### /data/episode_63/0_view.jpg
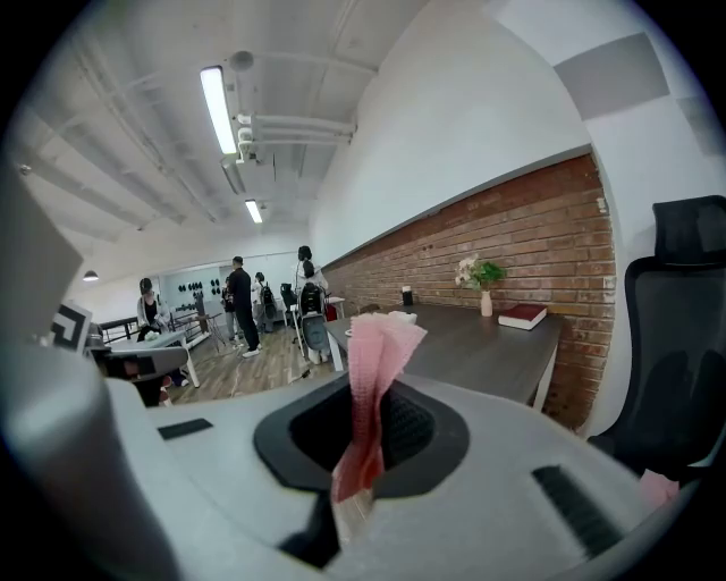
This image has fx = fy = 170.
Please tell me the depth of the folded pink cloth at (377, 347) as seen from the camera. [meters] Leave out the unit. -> 0.09
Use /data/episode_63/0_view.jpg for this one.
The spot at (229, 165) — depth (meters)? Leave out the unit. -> 1.64
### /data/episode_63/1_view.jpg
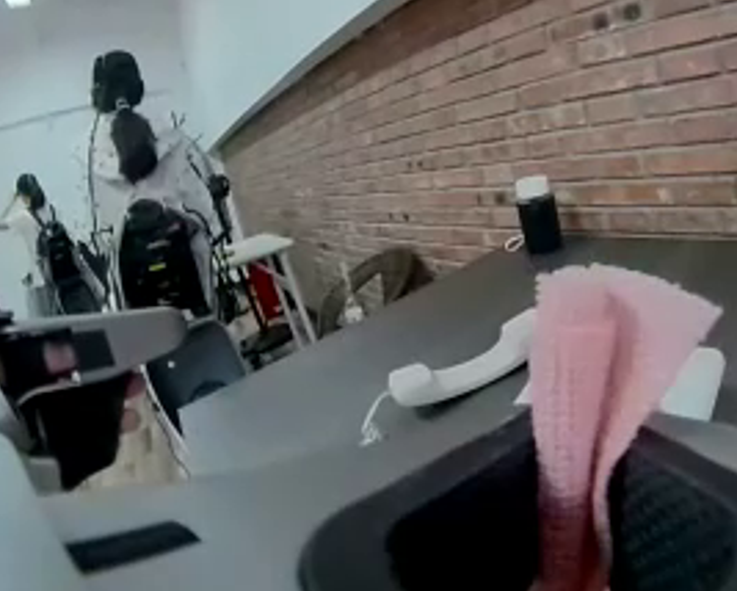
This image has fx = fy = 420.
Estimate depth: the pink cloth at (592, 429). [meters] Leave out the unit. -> 0.08
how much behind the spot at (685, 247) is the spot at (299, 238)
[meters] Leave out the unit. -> 2.22
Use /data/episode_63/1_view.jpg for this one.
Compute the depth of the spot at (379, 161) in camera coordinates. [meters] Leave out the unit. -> 1.52
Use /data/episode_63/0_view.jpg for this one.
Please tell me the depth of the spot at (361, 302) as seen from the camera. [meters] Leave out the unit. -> 2.62
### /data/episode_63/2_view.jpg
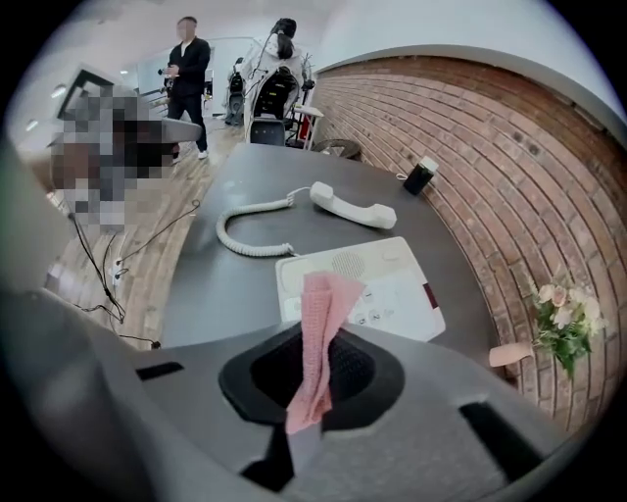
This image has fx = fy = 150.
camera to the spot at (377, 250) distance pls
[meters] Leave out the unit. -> 0.22
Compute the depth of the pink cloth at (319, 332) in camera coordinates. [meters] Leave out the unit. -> 0.08
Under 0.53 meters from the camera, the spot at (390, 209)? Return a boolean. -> True
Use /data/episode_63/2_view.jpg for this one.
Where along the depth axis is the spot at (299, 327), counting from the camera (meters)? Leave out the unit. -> 0.09
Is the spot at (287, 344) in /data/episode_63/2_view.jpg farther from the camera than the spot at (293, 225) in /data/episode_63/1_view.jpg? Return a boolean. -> False
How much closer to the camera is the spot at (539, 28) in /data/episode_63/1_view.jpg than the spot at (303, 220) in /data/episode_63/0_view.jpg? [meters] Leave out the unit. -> 4.49
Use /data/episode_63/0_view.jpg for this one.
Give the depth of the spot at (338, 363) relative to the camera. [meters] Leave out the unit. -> 1.25
